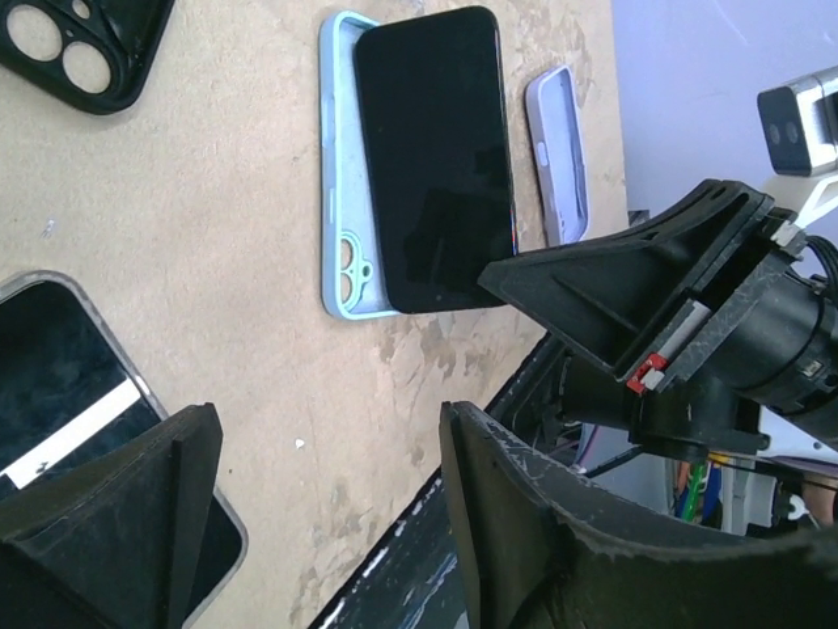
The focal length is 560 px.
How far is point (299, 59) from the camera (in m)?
0.262
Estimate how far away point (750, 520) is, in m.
1.226
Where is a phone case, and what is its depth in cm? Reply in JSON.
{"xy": [550, 92], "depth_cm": 45.7}
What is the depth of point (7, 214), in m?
0.178
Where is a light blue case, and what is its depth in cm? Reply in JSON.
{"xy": [354, 294], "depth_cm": 30.2}
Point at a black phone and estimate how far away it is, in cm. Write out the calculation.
Position in the image: (427, 58)
Opposite edges: (368, 167), (508, 154)
Apparent size = sqrt((508 - 368)**2 + (167 - 154)**2) = 141 px
Real size ~ 7.2 cm
Distance from the camera = focal length * real size / apparent size = 560 * 7.2 / 141 = 28.6 cm
